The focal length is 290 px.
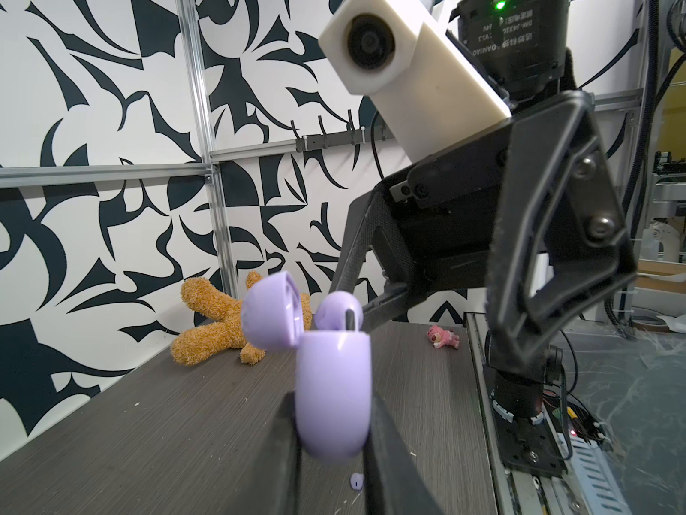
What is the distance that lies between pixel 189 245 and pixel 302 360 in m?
0.88

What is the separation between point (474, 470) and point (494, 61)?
43.3 centimetres

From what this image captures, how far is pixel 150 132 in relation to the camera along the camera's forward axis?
69.4cm

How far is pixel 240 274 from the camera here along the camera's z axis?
38.06 inches

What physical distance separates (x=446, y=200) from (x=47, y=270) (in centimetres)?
71.1

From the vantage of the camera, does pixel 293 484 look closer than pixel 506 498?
Yes

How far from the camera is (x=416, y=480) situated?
0.224ft

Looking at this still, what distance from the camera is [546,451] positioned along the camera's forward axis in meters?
0.40

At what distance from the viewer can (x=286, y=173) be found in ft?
2.69

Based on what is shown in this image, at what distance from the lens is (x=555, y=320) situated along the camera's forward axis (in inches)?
3.49

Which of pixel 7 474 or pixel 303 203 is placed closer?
pixel 7 474

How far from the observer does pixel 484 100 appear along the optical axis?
4.90 inches

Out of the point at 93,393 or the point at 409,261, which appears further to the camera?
the point at 93,393

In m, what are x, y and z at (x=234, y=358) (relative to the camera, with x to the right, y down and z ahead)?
(-0.247, 0.213, 0.649)

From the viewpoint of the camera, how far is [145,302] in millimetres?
704

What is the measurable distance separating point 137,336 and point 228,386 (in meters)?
0.31

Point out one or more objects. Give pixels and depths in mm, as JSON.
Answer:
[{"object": "purple charging case", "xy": [332, 392], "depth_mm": 69}]

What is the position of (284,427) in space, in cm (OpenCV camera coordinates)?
(-1.6, 4.2, 7.8)
